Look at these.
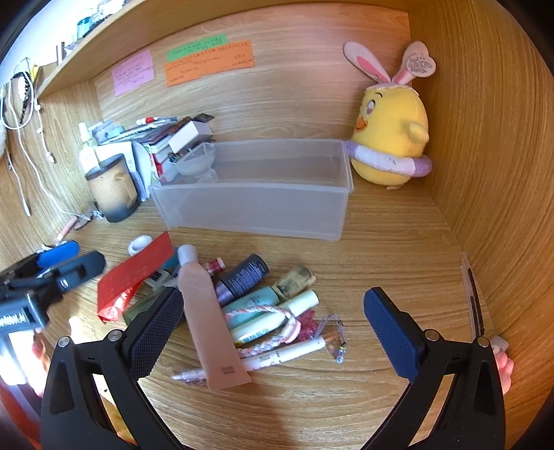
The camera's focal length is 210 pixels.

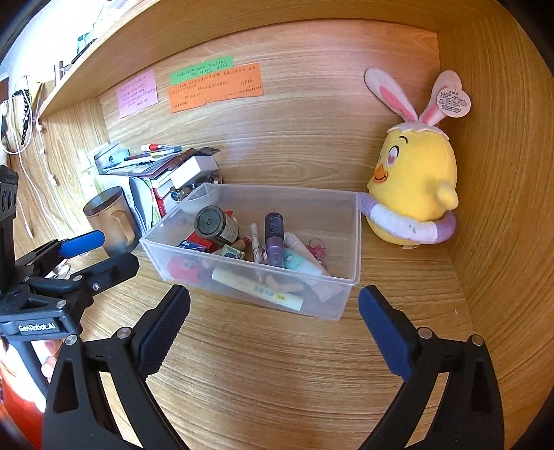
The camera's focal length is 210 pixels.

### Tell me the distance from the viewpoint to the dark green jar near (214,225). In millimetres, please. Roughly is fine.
238 mm.

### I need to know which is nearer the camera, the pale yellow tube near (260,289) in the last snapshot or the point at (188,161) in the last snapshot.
The pale yellow tube near (260,289) in the last snapshot.

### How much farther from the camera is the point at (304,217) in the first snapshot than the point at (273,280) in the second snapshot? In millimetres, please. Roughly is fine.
41 mm.

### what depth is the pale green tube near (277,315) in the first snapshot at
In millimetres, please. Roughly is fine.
170 mm.

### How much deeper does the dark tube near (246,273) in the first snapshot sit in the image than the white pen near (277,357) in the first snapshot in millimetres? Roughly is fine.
51 mm.

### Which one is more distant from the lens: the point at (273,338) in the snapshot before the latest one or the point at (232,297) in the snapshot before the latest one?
The point at (232,297) in the snapshot before the latest one.

